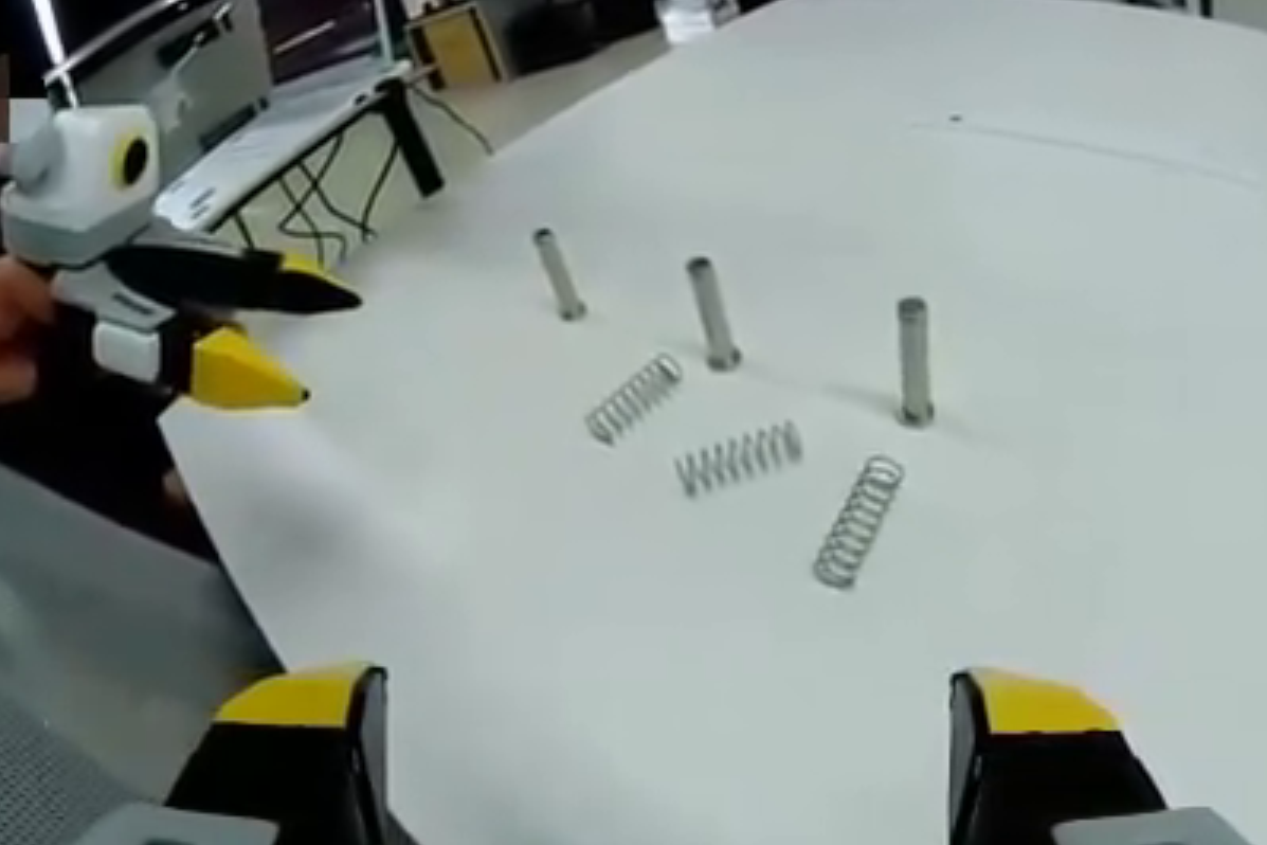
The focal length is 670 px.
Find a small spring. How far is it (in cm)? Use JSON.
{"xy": [744, 455], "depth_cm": 28.5}
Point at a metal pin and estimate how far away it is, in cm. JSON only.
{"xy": [725, 357], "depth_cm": 32.8}
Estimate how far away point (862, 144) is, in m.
0.491
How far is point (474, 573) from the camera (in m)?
0.277
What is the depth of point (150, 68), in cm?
413.9
